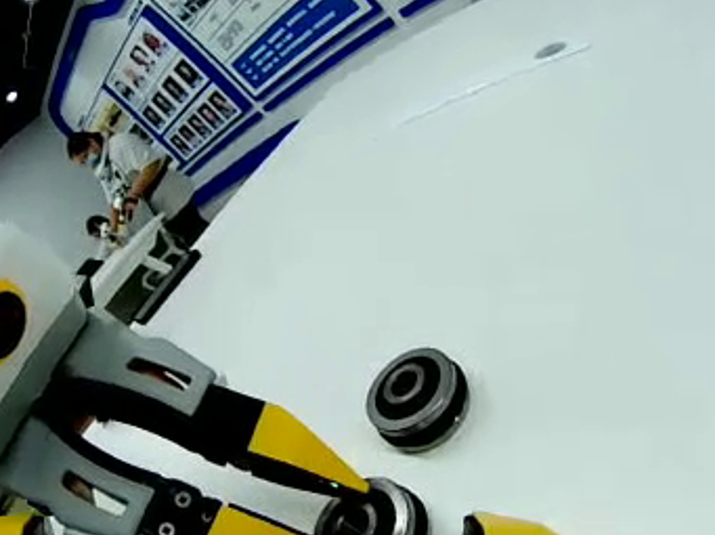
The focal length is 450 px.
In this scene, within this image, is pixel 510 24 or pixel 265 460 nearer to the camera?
pixel 265 460

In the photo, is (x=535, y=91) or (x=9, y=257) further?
(x=535, y=91)

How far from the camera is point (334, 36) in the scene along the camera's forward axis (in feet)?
7.193

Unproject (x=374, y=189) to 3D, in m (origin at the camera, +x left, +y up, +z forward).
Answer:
(-0.017, 0.073, 0.416)

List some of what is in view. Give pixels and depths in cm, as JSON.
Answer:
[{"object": "black-rimmed metal wheel", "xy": [382, 533], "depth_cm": 12.8}]

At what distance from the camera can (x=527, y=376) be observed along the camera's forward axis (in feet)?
0.544

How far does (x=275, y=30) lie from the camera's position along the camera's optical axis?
7.408 feet

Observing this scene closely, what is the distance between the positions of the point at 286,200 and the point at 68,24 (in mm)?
3413

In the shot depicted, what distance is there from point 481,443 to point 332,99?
94.9cm

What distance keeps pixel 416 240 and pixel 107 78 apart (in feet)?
11.857

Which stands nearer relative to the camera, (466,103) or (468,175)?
(468,175)

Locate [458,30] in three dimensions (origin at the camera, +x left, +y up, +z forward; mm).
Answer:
(-208, 438, 735)

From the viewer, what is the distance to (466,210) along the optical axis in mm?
287

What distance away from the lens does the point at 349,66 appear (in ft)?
7.601

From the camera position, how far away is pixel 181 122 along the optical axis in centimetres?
306.8

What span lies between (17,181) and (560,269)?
468.0 cm

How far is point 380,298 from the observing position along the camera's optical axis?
274mm

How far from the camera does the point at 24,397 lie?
116mm
